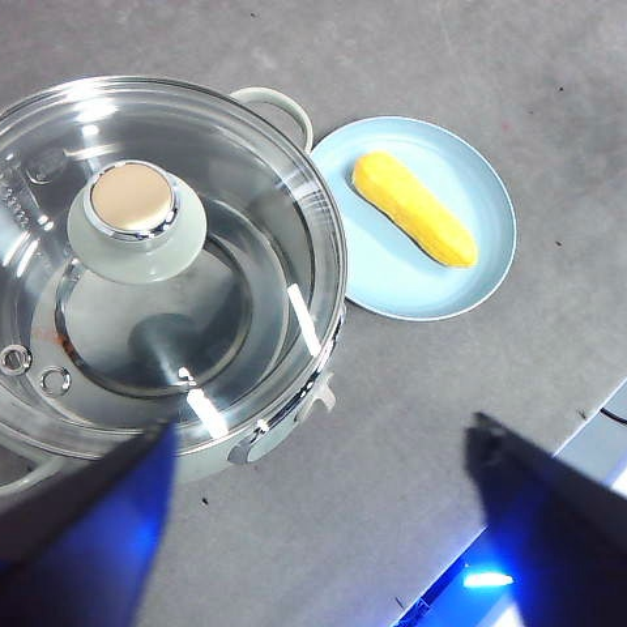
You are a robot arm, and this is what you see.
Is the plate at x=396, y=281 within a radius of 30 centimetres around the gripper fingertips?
no
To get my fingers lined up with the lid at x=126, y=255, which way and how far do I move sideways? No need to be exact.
left: 10 centimetres
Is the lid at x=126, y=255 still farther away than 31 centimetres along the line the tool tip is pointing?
no
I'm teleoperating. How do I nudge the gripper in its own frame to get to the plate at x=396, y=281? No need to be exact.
right: 6 centimetres / down: 8 centimetres / forward: 38 centimetres
